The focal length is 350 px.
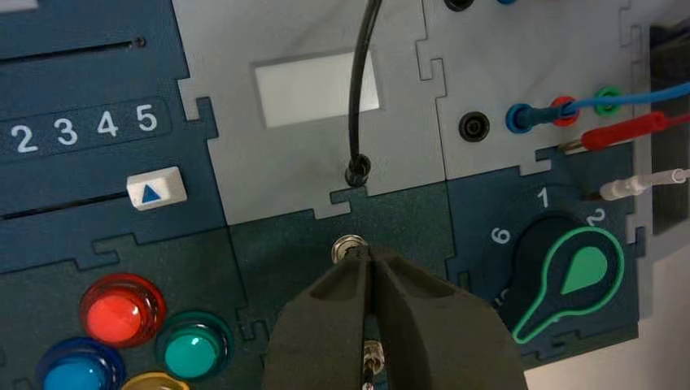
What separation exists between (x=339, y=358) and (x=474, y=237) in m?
0.118

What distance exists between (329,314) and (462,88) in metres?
0.119

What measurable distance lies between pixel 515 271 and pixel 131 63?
19.2cm

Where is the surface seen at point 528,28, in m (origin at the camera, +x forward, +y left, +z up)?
(0.155, -0.082, 0.075)

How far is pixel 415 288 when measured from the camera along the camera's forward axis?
0.311 ft

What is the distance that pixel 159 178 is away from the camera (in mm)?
138

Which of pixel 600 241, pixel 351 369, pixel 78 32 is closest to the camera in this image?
pixel 351 369

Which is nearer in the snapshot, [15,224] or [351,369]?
[351,369]

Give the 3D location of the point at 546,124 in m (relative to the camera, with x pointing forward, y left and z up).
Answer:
(0.164, -0.095, 0.034)

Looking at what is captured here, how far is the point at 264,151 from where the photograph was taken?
0.146 metres

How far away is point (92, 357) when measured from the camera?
0.469ft

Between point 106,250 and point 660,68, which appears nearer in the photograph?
point 106,250

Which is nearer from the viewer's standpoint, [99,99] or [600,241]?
[99,99]

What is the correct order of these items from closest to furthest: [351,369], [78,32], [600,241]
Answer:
[351,369], [78,32], [600,241]

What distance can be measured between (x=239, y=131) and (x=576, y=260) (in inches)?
6.22

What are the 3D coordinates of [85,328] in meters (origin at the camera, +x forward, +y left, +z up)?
(0.141, 0.105, -0.053)

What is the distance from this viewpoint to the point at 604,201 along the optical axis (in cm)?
17.5

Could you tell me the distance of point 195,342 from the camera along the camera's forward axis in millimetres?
146

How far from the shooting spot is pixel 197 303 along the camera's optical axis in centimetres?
15.2

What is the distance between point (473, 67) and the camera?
0.154 m

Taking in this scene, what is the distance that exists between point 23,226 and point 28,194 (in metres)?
0.013

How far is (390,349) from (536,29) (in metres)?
0.149

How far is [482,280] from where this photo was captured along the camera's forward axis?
172 mm
